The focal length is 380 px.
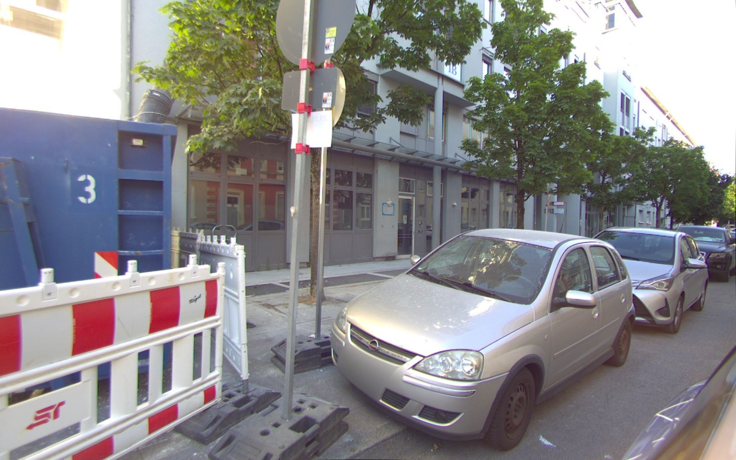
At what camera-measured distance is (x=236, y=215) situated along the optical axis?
979cm

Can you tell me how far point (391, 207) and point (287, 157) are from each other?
431cm

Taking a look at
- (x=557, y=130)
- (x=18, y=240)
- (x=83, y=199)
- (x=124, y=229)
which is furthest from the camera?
(x=557, y=130)

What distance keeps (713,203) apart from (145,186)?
45.8 meters

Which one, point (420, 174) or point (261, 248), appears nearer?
point (261, 248)

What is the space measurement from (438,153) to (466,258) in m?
10.1

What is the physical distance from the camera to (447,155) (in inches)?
532

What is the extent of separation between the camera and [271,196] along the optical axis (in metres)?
18.4

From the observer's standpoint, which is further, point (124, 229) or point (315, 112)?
point (124, 229)

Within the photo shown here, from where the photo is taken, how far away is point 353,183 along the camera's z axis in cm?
1235

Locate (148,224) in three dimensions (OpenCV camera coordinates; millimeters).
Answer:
(-1765, -14, 3129)

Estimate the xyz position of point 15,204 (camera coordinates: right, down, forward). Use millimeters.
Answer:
(-2268, -133, 2484)

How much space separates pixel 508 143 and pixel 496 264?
30.2 feet

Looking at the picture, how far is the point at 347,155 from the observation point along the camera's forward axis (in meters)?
12.2

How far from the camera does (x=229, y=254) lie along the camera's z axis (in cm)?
963

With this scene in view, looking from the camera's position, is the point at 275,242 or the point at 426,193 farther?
the point at 426,193

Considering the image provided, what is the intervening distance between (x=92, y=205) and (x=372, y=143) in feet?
29.7

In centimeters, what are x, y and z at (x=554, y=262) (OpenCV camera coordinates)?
(166, 31, 328)

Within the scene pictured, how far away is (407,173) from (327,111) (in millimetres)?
12060

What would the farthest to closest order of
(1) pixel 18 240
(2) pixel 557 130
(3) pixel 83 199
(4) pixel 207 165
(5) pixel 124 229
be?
(4) pixel 207 165 > (2) pixel 557 130 > (5) pixel 124 229 > (3) pixel 83 199 > (1) pixel 18 240

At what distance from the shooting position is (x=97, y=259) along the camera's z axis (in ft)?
9.22

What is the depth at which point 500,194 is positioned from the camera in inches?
893

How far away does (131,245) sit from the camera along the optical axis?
10.0ft
